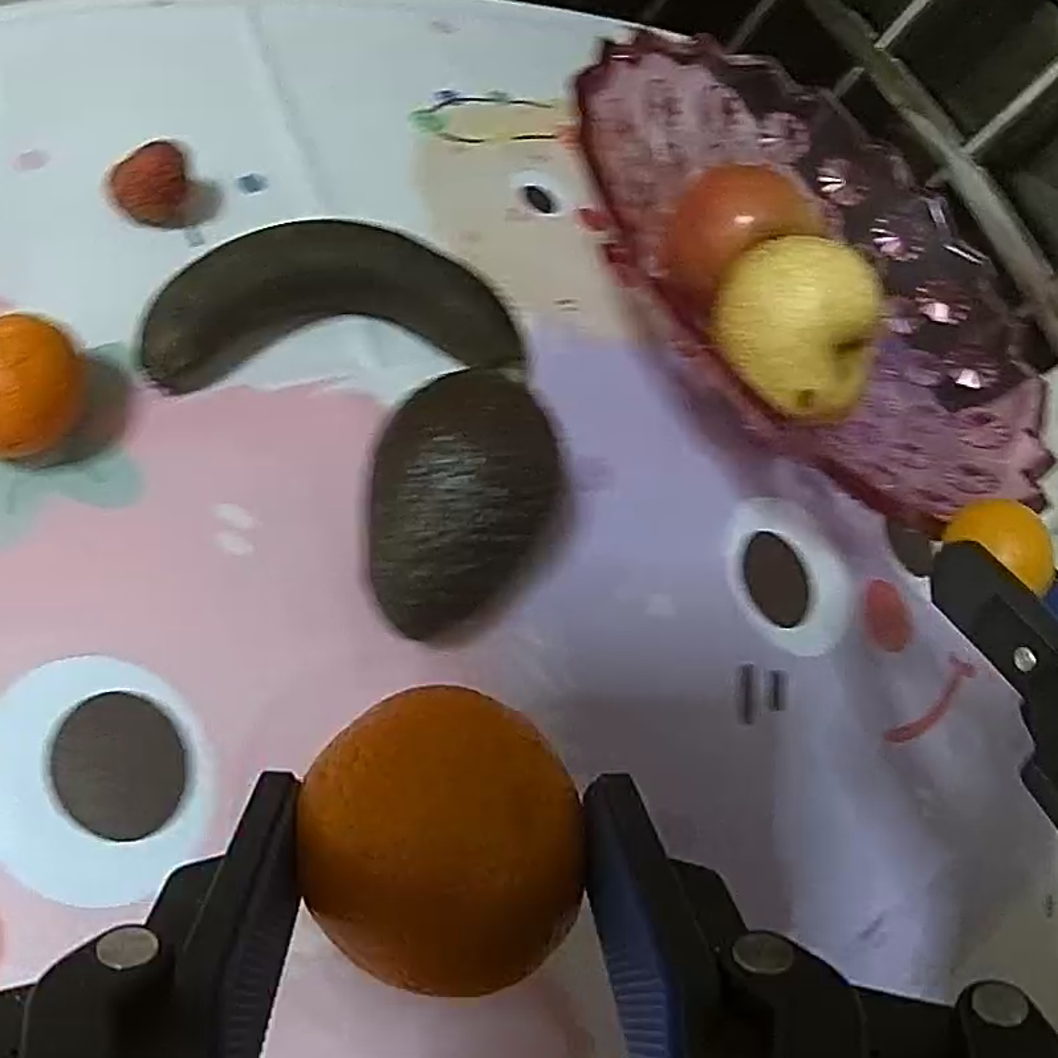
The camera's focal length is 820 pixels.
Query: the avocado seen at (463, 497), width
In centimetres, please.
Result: around 6.9 cm
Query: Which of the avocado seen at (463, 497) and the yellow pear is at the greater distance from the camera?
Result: the yellow pear
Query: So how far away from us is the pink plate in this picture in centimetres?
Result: around 32.8 cm
